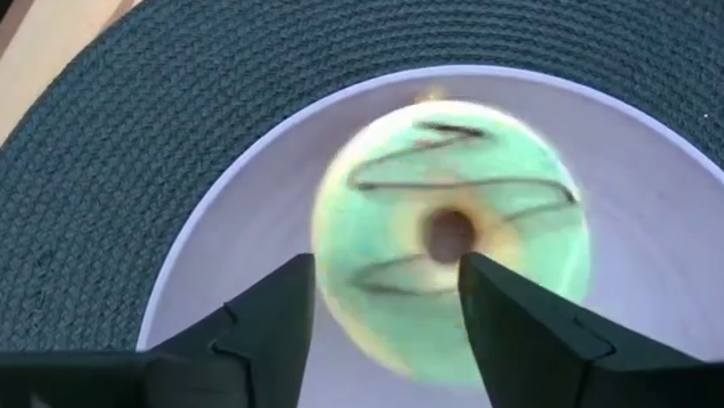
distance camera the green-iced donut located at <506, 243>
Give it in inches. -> The camera is 4.2 in from the green-iced donut located at <506, 243>.
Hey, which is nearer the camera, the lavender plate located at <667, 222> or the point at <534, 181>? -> Pretty sure it's the point at <534, 181>.
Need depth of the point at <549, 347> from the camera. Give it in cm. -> Around 6.7 cm.
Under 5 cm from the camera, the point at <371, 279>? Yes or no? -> no
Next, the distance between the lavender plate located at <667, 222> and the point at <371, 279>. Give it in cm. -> I get 9.0 cm.
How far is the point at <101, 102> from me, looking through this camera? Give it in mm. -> 145 mm, roughly.
